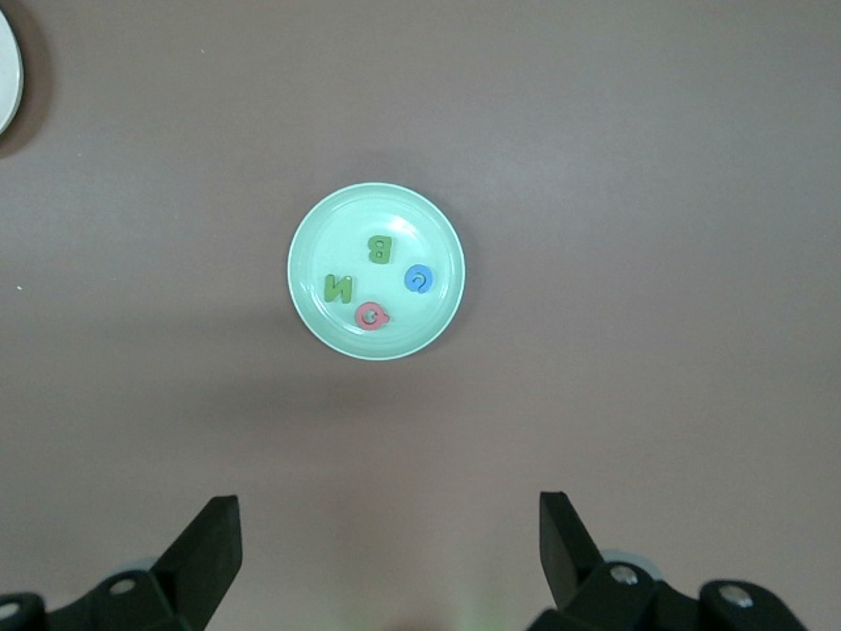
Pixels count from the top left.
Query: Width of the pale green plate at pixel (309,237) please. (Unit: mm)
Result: 198
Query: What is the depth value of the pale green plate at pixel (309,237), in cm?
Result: 57.6
